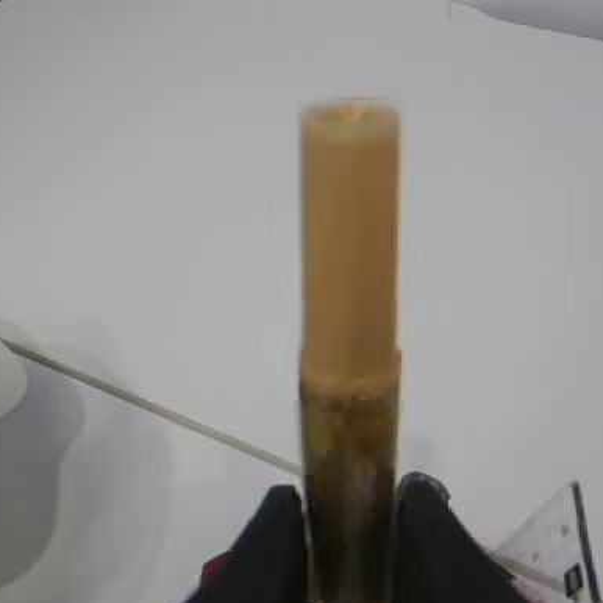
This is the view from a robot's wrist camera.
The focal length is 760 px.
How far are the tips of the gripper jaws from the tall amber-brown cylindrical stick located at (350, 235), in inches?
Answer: 1.9 in away.
